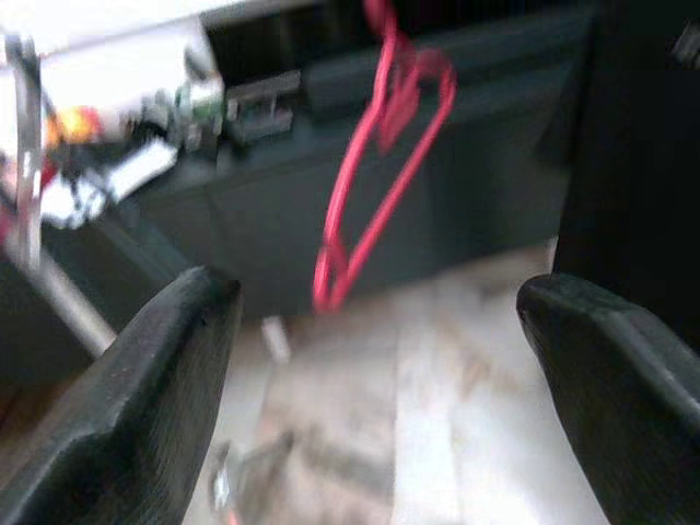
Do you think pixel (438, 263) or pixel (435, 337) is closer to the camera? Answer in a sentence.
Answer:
Between pixel (438, 263) and pixel (435, 337), the one more in the foreground is pixel (438, 263).
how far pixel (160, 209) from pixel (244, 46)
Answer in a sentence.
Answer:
The estimated distance from pixel (244, 46) to pixel (160, 209) is 14.5 inches.
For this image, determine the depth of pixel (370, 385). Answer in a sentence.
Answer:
The distance from the camera to pixel (370, 385) is 39.1 inches.
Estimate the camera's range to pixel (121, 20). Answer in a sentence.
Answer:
As far as I can tell, pixel (121, 20) is 34.6 inches from the camera.
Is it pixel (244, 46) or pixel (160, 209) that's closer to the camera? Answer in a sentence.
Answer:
Comparing pixel (244, 46) with pixel (160, 209), the nearer to the camera is pixel (160, 209).
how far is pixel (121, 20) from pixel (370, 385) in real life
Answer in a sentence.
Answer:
The distance separating pixel (370, 385) and pixel (121, 20) is roughly 36.0 inches.
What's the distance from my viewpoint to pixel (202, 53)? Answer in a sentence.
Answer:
Pixel (202, 53) lies at roughly 36.7 inches from the camera.
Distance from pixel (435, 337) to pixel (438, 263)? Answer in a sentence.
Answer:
From pixel (438, 263) to pixel (435, 337) it is 10.0 inches.
